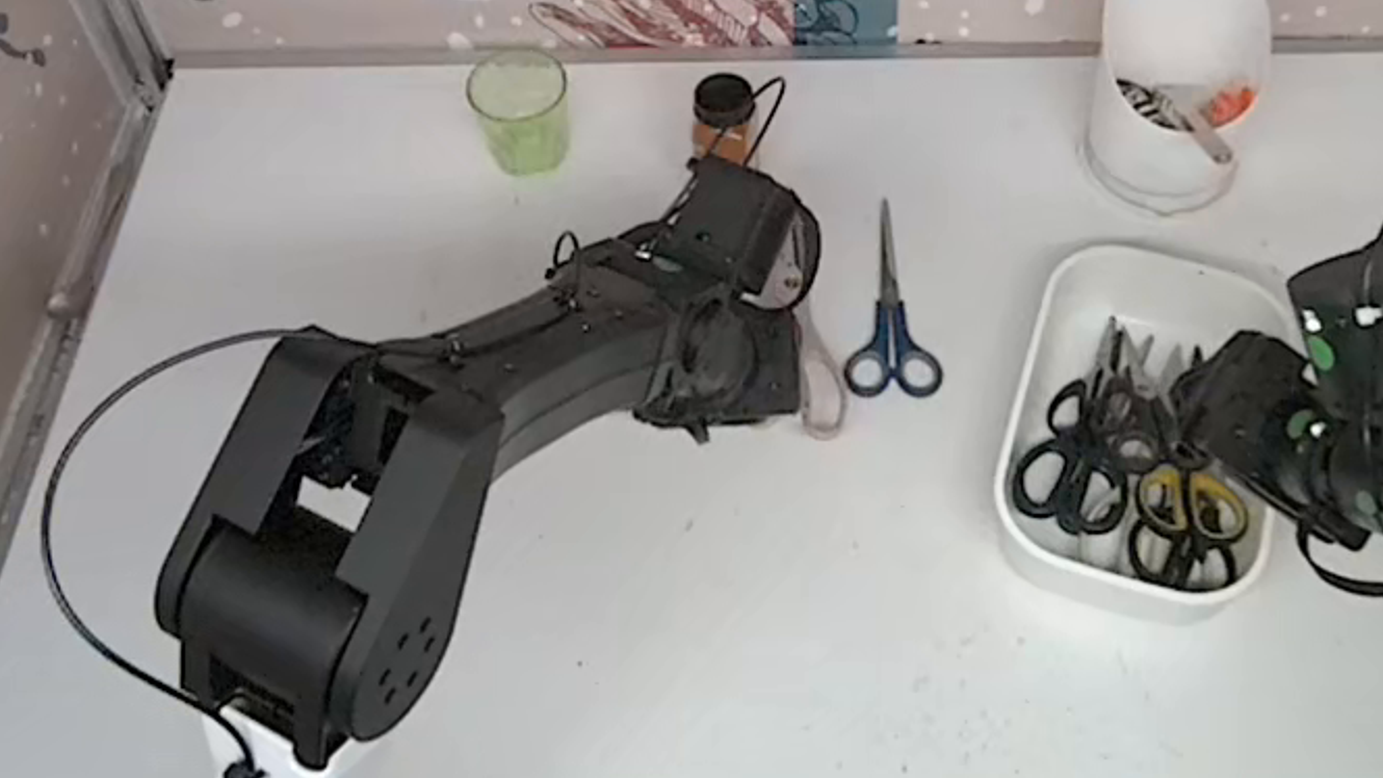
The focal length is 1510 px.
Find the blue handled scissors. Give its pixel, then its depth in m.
(893, 358), 1.040 m
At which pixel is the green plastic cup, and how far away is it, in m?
(523, 100), 1.134 m
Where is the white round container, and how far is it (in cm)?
(1190, 13), 107.4 cm
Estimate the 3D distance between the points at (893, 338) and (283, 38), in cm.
59.0
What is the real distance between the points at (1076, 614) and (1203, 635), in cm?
7.8
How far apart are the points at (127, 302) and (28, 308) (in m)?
0.093
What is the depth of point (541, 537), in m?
0.967
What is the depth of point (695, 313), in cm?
73.6
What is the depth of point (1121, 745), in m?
0.879
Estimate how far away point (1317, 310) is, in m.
0.632
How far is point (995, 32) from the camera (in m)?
1.270
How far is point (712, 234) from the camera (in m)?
0.814
